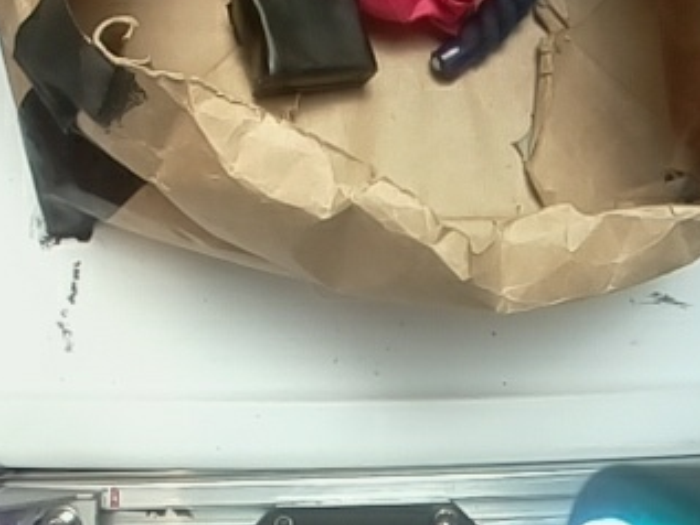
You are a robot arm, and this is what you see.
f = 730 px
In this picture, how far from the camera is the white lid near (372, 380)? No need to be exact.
Roughly 11 in.
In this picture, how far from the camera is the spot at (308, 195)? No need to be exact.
Roughly 7 in.
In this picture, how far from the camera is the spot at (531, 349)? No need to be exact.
Roughly 11 in.
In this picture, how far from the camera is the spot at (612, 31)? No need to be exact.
Roughly 12 in.
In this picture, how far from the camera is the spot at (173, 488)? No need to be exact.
Roughly 11 in.
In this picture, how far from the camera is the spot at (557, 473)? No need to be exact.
Roughly 11 in.
